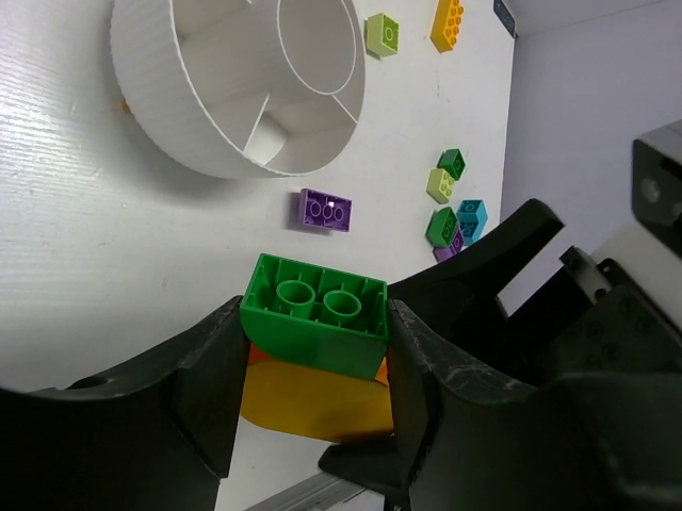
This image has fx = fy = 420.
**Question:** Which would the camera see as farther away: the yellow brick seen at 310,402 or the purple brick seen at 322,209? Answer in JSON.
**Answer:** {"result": "purple brick"}

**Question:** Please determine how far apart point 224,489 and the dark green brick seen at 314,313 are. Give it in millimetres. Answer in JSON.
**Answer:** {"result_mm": 57}

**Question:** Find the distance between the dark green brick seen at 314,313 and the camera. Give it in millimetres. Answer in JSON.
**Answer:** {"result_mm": 140}

